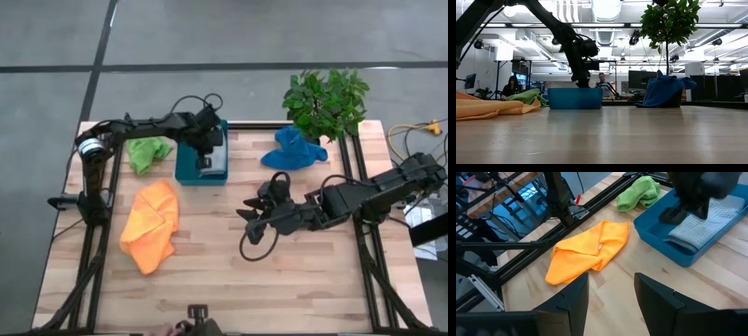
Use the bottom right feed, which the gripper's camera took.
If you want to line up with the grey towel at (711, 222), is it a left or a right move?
right
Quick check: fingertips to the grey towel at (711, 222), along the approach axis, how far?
about 27.8 cm
